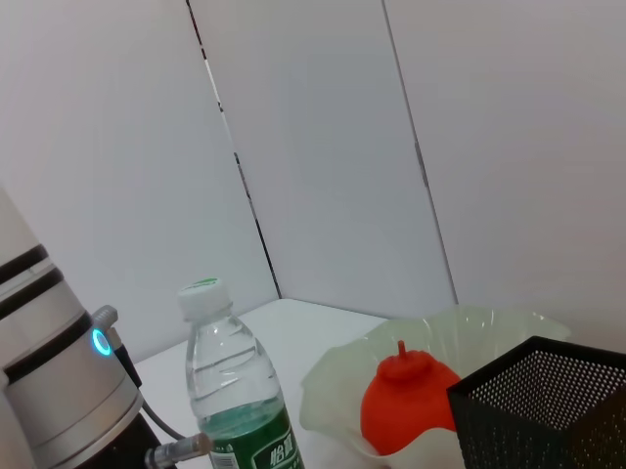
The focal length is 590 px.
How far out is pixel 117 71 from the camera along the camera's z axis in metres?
0.834

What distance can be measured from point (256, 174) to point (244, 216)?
82 millimetres

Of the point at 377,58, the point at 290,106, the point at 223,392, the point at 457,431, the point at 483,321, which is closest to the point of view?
the point at 457,431

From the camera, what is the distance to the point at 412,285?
2.244 feet

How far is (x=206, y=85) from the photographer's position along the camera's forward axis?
0.900 meters

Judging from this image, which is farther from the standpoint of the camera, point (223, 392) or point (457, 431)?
point (223, 392)

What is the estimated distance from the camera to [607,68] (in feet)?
1.365

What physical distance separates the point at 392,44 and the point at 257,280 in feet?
1.632

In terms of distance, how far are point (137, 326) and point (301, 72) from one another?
1.441 ft

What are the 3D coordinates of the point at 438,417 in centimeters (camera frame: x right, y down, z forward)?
(8.4, 12.8, 41.8)

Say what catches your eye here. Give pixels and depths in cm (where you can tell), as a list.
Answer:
- black mesh pen holder (548,405)
- bottle (230,391): 38.6 cm
- orange (405,395): 43.1 cm
- fruit plate (336,377): 51.4 cm

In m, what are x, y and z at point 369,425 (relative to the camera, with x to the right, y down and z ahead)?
(0.037, 0.140, 0.438)

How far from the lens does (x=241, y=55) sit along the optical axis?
0.809m

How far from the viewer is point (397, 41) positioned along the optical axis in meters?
0.567

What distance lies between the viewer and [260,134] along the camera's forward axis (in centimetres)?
84.3

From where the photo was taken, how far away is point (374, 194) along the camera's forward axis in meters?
0.681

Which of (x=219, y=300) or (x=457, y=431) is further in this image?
(x=219, y=300)

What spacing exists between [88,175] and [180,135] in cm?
14.4
